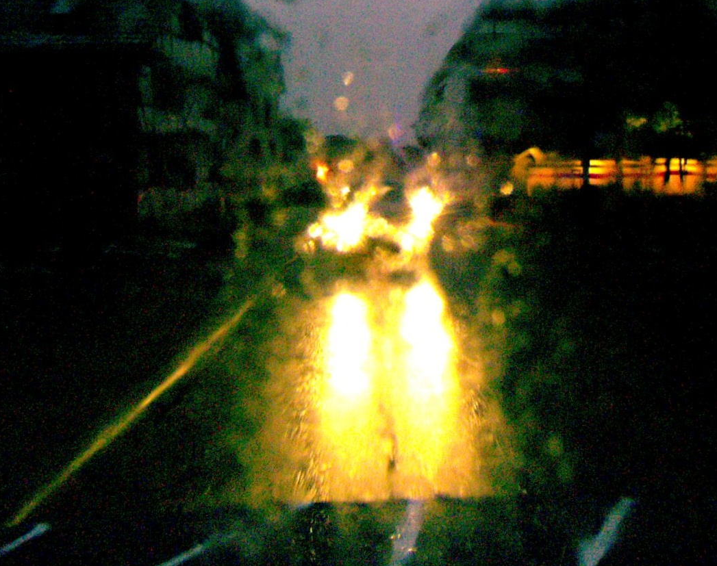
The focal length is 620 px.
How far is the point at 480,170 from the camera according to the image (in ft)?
130

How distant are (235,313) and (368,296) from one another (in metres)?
2.01

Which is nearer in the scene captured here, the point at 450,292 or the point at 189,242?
the point at 450,292

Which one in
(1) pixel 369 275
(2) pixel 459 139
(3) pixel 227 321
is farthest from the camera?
(2) pixel 459 139

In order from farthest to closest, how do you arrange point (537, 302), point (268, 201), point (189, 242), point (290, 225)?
1. point (268, 201)
2. point (290, 225)
3. point (189, 242)
4. point (537, 302)

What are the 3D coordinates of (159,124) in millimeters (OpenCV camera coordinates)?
(-5500, -4371, 17345)

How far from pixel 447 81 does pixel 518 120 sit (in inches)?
415

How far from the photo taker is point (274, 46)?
29.4 meters

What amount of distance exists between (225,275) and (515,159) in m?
31.1

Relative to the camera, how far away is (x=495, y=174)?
1567 inches

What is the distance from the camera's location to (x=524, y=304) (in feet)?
27.4

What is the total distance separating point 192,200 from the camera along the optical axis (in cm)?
2004

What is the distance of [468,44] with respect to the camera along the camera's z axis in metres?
37.8

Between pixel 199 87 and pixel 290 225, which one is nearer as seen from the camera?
pixel 199 87

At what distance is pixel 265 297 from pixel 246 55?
18124mm

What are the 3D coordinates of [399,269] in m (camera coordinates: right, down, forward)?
(0.78, -0.24, 11.90)

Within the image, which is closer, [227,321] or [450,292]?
[227,321]

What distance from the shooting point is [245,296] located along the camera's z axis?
9.67 meters

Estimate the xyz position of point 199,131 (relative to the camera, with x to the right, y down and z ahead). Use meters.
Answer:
(-5.20, -4.95, 20.40)

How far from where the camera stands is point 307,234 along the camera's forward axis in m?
20.3

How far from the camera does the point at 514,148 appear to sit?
37.6m

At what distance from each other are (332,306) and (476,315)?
2.04 m

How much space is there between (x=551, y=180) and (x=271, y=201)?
65.3 ft
